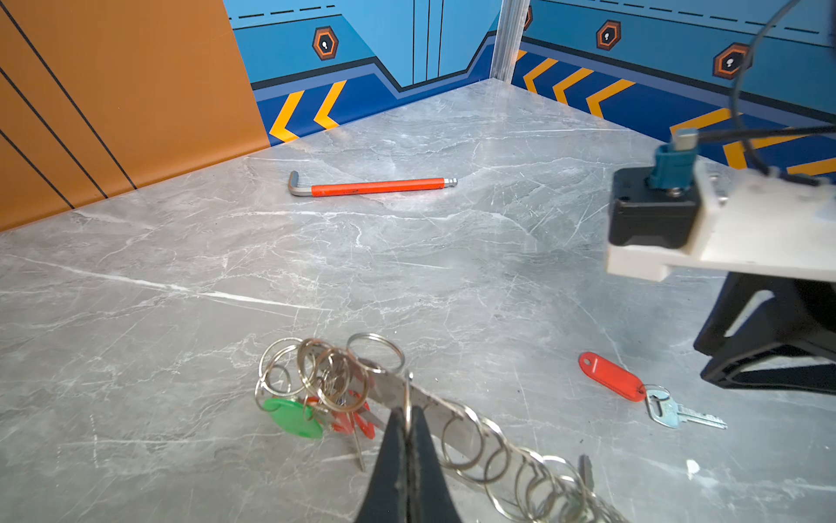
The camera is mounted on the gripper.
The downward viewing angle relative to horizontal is 48 degrees.
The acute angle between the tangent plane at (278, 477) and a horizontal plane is 0 degrees.
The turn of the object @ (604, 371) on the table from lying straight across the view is 36 degrees.
